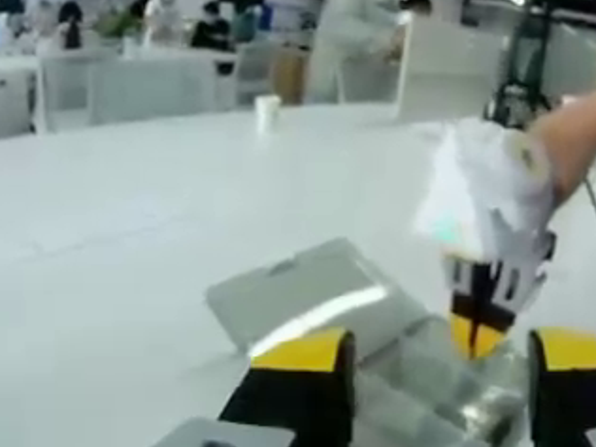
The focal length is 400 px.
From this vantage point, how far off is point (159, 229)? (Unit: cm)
around 55.8 centimetres

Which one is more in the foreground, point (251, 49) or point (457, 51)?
point (457, 51)

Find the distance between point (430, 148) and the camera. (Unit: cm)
around 105.0 centimetres

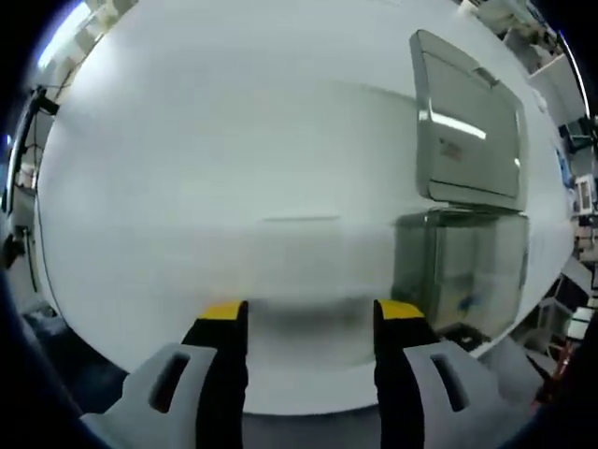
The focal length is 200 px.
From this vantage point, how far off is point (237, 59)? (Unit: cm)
around 13.2 centimetres

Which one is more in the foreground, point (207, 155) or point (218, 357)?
point (218, 357)

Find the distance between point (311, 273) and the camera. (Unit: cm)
around 12.9 centimetres

